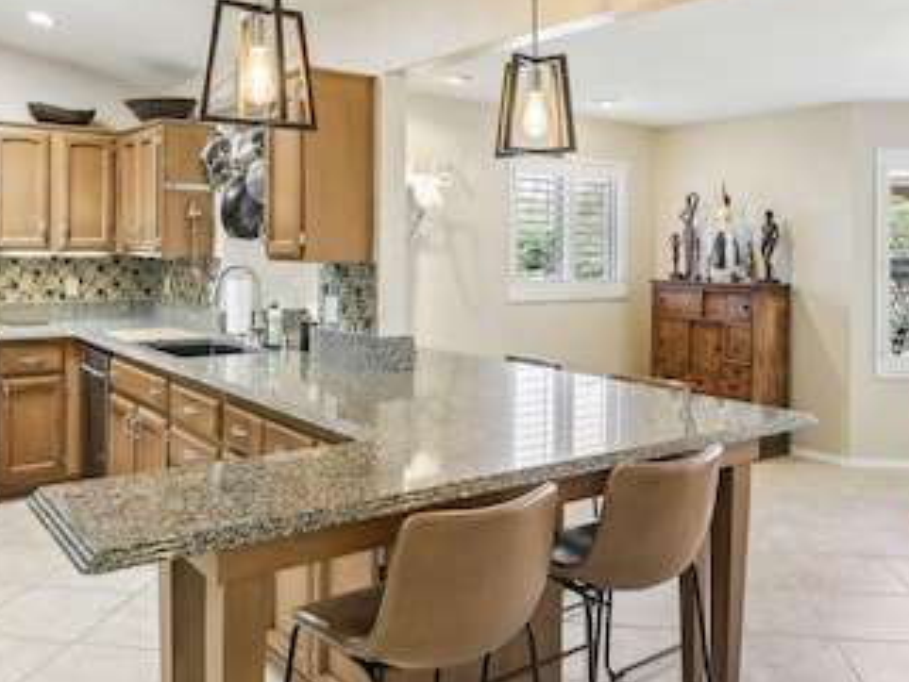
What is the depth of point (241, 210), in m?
4.36
